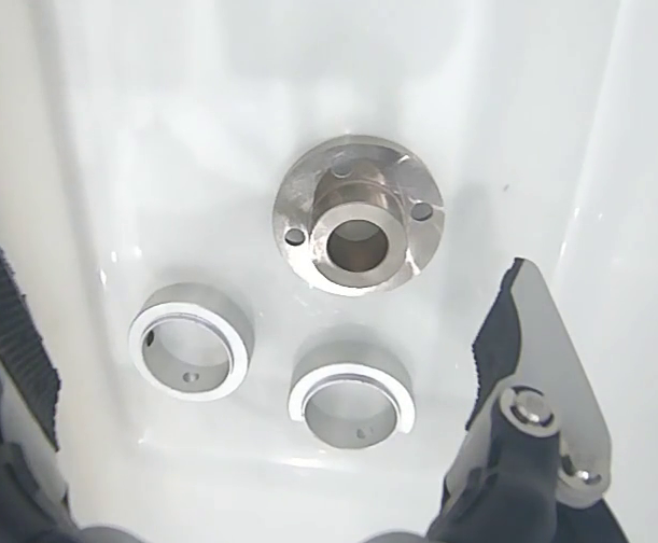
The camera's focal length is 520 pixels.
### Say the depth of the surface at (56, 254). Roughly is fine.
20cm

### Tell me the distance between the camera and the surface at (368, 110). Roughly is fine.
16cm

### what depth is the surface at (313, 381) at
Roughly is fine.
21cm

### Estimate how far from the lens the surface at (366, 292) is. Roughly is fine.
19cm

